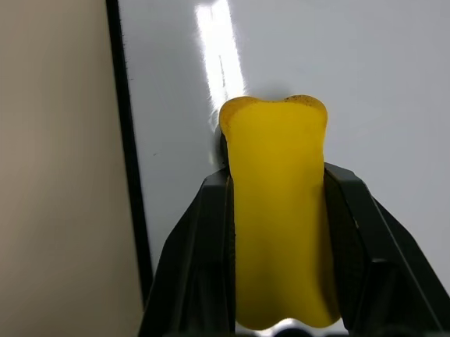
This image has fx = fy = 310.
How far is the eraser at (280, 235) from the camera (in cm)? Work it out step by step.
True size ≈ 6.0 cm
Endpoints: (272, 101), (286, 317)
Apparent size = √((286 - 272)² + (317 - 101)²) = 216 px
Distance = focal length × true size / apparent size = 310 × 6.0 / 216 = 8.6 cm
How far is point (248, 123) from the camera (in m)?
0.092
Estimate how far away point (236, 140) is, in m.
0.091
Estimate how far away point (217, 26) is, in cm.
12.9
